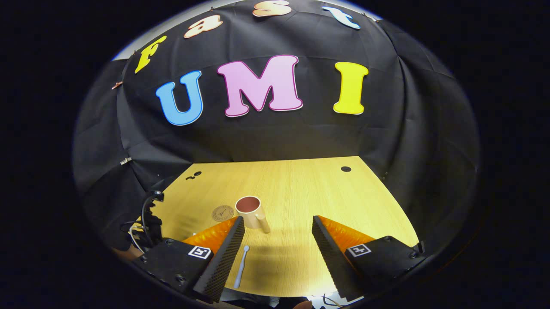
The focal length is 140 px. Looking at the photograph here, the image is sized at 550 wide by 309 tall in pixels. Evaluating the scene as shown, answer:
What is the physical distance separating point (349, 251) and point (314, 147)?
2.127 ft

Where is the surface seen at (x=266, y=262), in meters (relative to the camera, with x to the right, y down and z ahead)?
(-0.021, 0.323, 0.277)

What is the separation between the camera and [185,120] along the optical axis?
0.57 meters

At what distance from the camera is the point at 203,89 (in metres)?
0.49

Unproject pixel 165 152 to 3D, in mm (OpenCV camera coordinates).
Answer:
(-689, -45, 679)

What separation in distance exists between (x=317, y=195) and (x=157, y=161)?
99.4 cm

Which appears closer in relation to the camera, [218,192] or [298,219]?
[298,219]

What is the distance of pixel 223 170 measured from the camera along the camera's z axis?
0.72 metres

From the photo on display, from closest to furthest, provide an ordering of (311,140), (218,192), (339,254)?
1. (339,254)
2. (218,192)
3. (311,140)

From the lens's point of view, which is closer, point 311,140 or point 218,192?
point 218,192

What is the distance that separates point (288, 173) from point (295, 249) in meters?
0.40

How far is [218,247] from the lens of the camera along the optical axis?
0.08 metres

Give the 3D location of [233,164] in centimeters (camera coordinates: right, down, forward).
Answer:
(-22.8, 4.0, 76.0)

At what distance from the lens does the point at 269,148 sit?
68.8cm

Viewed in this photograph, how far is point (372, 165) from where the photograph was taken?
0.73 meters

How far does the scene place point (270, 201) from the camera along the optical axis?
0.49 metres

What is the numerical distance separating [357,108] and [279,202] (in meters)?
0.59

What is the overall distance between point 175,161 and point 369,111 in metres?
1.16

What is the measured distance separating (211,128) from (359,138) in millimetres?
759

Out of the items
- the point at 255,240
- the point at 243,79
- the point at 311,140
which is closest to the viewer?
the point at 255,240

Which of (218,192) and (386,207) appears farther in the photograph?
(218,192)

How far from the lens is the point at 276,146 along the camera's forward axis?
67.8cm

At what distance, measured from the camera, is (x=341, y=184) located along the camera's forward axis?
0.53 meters
